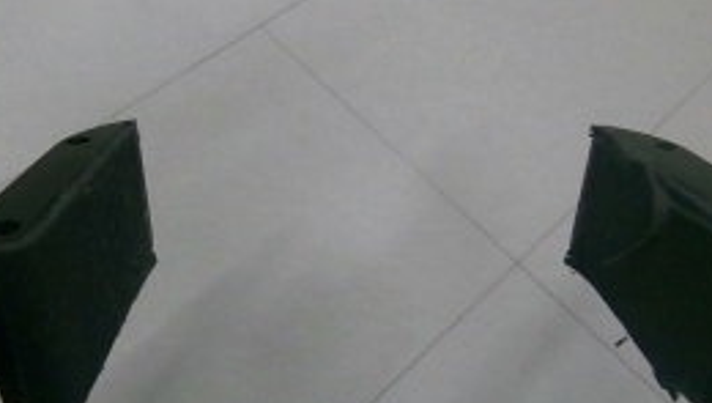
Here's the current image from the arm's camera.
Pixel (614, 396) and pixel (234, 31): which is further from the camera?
pixel (234, 31)

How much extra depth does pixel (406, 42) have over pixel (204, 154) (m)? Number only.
0.021

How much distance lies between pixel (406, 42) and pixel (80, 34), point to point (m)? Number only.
0.087

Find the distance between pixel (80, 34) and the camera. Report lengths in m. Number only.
0.156

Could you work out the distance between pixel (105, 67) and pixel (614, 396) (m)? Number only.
0.142

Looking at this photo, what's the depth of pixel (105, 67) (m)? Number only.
0.151

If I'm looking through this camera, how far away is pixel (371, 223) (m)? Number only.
0.136

